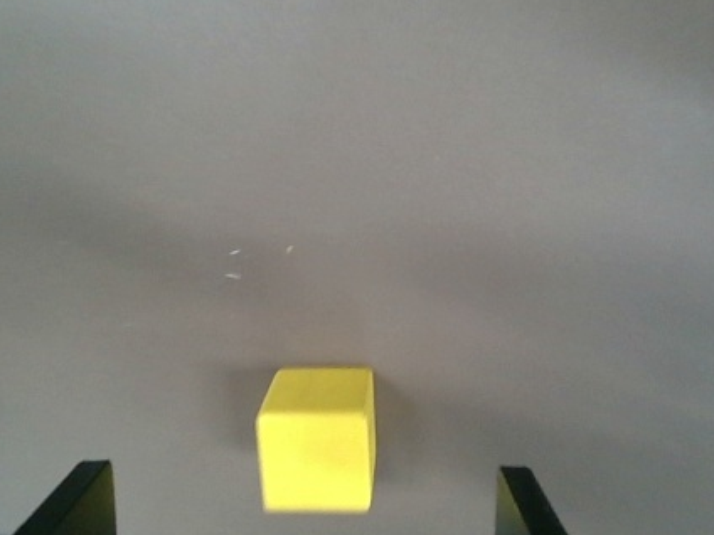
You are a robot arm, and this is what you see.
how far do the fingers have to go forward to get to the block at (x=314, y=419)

11.9 centimeters.

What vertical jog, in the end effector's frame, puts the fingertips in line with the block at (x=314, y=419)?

Down: 3.1 centimeters.

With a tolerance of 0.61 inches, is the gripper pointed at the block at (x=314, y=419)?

No.

